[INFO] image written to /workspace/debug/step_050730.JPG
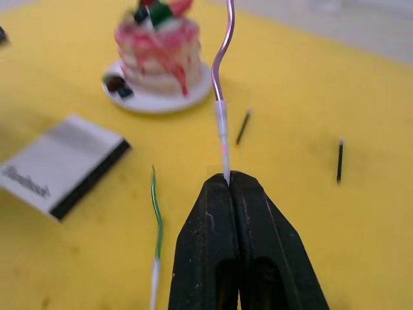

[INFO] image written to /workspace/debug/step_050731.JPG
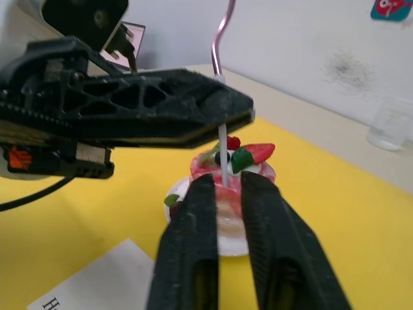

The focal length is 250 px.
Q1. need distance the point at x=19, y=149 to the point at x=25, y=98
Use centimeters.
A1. 2.1 centimeters.

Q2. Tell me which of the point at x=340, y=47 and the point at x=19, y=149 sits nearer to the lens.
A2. The point at x=19, y=149.

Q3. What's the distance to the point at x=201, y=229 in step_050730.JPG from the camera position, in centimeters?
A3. 6.5 centimeters.

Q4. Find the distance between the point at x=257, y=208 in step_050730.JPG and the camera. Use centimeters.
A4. 7.2 centimeters.

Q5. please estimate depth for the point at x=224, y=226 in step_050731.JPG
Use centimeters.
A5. 23.4 centimeters.

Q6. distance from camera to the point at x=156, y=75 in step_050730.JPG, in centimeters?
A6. 24.3 centimeters.

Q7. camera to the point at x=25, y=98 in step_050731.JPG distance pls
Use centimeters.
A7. 9.8 centimeters.

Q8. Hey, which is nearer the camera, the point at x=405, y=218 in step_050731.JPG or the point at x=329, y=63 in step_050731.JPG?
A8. The point at x=405, y=218 in step_050731.JPG.

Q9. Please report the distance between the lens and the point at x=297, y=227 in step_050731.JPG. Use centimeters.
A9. 6.8 centimeters.

